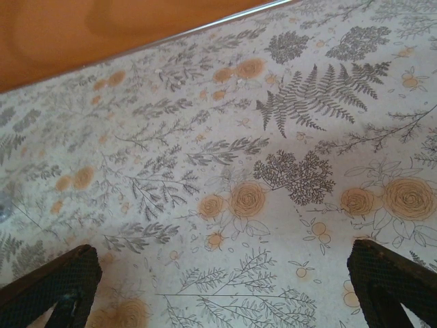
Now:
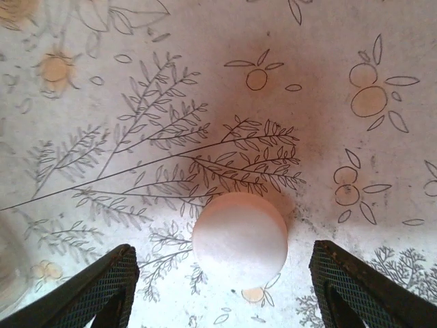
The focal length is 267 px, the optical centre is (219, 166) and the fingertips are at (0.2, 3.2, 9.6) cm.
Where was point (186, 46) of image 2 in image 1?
[274, 248]
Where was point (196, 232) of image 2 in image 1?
out of view
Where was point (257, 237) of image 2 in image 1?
out of view
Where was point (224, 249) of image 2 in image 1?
out of view
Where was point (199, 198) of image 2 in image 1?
[260, 323]
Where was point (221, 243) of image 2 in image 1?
out of view
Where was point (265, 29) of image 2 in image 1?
[309, 252]
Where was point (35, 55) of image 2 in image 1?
[209, 231]
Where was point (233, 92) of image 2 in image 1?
[289, 274]
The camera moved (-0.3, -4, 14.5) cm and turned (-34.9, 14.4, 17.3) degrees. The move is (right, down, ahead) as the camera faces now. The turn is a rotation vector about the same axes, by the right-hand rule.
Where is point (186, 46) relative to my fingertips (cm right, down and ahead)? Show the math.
Match in image 1: (274, 248)
Lens distortion: small
With the camera's turn undone = (274, 248) rotated by (34.9, -14.4, -17.3) degrees = (202, 72)
Shift in y = 72 − 46 = 26 px
Pixels from centre = 72 − 166 = -94 px
Depth = (focal length × move down − pixels from centre × move ahead) ÷ shift = (267 × (-4) − (-94) × 14.5) ÷ 26 = (-1068 − (-1363)) ÷ 26 = 295 ÷ 26 = 11.3 cm
Right of the camera = (x − centre x) × depth ÷ focal length = (186 − 219) × 11.3 ÷ 267 = -1.4 cm
Down from the camera = (y − centre y) × depth ÷ focal length = (46 − 166) × 11.3 ÷ 267 = -5.1 cm
From the fingertips = (right, down, depth) − fingertips = (-1.4, -5.1, 11.3) − (0.2, 3.2, 9.6) = (-1.6, -8.3, 1.7) cm
Between the fingers? no
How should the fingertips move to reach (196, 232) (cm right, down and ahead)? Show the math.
Match in image 1: out of view, so can't triangulate
Estimated depth ≈ 10.5 cm
Right of the camera = (x − centre x) × depth ÷ focal length = (196 − 219) × 10.5 ÷ 267 = -0.9 cm
Down from the camera = (y − centre y) × depth ÷ focal length = (232 − 166) × 10.5 ÷ 267 = 2.6 cm
From the fingertips = (right, down, depth) − fingertips = (-0.9, 2.6, 10.5) − (0.2, 3.2, 9.6) = (-1.1, -0.6, 0.9) cm
Between the fingers? maybe
